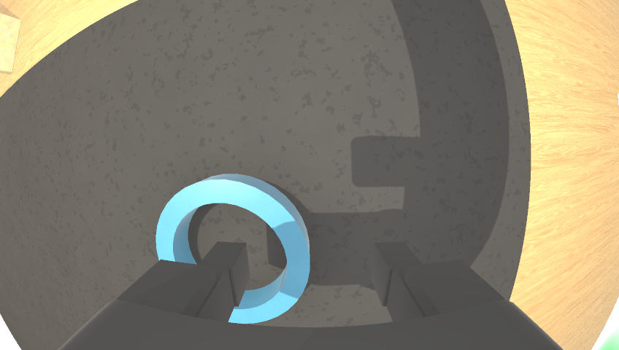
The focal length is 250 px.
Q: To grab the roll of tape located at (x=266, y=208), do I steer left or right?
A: Left
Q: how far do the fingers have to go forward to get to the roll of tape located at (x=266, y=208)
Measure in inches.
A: 1.0 in
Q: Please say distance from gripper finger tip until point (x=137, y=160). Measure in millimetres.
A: 145 mm
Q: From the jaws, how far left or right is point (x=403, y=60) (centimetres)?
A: 6.3 cm right
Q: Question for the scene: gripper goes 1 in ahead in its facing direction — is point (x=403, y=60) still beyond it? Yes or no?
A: Yes
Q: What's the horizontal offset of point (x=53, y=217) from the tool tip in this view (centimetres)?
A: 27.4 cm left
